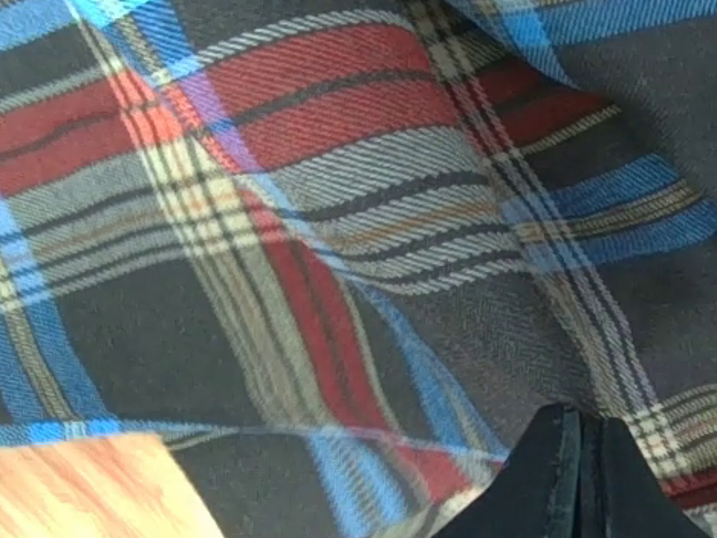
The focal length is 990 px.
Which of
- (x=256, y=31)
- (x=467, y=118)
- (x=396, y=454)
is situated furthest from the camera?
(x=396, y=454)

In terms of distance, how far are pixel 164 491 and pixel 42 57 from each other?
0.132m

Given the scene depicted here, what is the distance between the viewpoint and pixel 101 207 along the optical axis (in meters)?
0.239

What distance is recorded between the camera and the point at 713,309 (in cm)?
21.5

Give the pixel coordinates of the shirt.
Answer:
(541,75)

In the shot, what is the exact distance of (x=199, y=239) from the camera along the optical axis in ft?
0.780

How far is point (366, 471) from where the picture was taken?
257 mm

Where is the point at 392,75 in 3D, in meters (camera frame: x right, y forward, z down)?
(0.007, 0.176, -0.033)

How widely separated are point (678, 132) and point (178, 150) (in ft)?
0.359

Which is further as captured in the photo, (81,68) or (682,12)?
(81,68)

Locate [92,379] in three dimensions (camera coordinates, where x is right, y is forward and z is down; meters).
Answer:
(-0.061, 0.252, 0.027)

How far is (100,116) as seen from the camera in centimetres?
23.2

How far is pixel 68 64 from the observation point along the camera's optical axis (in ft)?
0.751

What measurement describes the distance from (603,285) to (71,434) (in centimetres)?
13.4

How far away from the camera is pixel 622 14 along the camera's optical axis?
0.598ft

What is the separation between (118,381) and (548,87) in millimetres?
123

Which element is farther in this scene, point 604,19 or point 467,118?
point 467,118

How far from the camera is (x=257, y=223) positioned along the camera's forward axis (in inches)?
9.19
